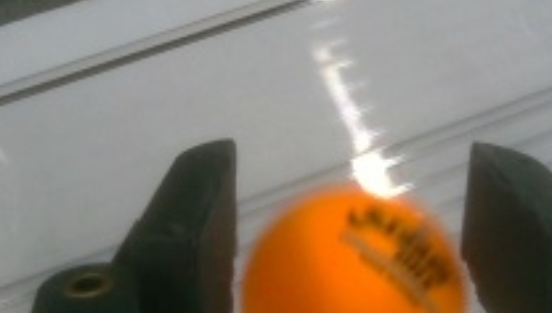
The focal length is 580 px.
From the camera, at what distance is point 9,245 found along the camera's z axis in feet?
0.587

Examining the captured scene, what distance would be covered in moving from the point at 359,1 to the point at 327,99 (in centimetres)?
4.8

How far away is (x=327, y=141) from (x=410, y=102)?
31 mm

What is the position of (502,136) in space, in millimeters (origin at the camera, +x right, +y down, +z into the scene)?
(73, -6, 181)

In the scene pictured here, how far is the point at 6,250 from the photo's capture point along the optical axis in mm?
178

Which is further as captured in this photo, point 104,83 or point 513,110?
point 104,83

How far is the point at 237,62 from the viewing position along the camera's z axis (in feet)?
0.682

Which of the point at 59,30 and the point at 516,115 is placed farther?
the point at 59,30

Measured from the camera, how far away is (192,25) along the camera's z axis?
224 millimetres

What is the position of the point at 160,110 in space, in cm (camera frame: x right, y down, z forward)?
(-4.0, -1.6, 20.1)

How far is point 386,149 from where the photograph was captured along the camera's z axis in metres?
0.182

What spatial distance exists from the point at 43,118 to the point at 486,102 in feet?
0.499

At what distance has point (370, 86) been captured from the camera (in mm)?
195

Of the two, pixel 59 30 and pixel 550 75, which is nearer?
pixel 550 75

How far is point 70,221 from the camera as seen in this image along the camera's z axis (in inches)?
7.10

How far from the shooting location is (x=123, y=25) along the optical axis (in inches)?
9.03

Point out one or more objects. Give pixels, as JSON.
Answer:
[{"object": "orange ping-pong ball", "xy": [354, 298]}]
